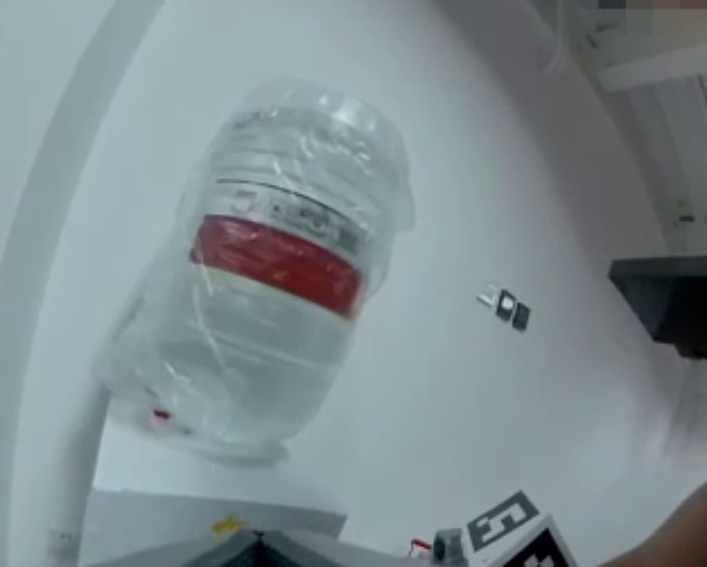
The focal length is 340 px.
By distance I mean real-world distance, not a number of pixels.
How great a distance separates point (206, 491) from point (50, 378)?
1.823 feet

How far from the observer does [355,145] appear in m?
0.421

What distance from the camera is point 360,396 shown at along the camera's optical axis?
3.182 feet

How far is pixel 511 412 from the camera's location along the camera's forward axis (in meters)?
1.430

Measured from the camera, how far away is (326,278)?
1.293 feet

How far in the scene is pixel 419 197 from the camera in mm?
1133

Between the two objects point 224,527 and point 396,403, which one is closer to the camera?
point 224,527

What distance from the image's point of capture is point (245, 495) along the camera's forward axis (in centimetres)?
30.0

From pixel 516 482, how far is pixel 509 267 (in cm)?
99.7

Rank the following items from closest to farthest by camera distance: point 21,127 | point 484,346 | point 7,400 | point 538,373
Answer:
1. point 21,127
2. point 7,400
3. point 484,346
4. point 538,373

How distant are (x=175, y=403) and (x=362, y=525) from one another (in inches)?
37.20

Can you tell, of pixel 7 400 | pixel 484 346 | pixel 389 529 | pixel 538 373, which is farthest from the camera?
pixel 538 373

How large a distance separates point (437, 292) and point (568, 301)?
99.2cm

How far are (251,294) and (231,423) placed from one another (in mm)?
157

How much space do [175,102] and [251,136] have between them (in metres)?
0.516

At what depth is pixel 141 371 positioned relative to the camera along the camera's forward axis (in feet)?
1.147

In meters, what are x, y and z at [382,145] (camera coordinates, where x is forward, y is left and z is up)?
(0.456, -0.042, 0.178)

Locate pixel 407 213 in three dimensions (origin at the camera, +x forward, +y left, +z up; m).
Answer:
(0.541, -0.082, 0.106)

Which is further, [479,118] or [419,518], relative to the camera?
[479,118]

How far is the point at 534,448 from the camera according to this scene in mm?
1554

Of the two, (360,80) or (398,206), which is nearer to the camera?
(398,206)

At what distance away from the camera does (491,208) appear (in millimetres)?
1352

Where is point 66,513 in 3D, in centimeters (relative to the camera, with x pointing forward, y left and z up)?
(47.9, 64.7, -51.9)
